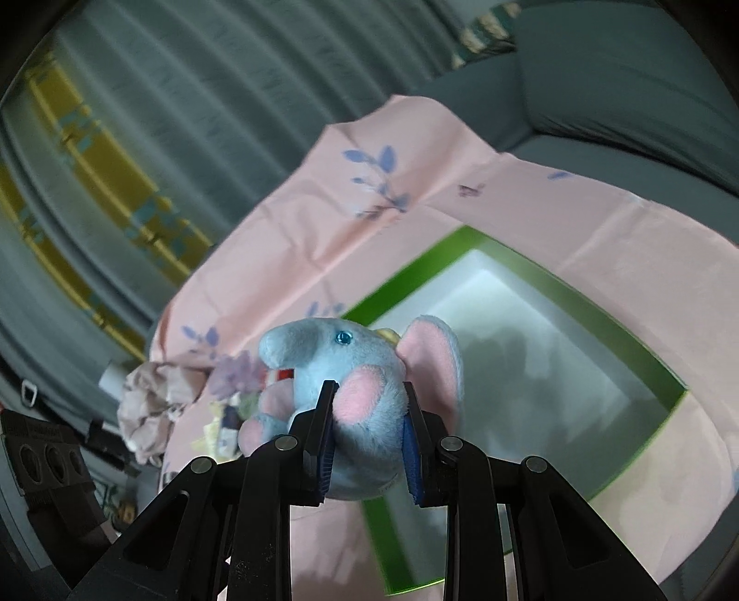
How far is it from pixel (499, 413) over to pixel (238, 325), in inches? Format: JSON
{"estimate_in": 23.9}
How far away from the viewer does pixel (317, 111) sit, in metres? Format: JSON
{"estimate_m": 0.813}
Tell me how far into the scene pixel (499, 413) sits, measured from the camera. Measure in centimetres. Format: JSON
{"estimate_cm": 21.6}
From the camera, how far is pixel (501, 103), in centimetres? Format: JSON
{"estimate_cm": 49.5}
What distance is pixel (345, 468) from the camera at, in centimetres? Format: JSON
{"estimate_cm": 10.0}
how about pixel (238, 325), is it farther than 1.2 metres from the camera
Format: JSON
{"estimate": false}
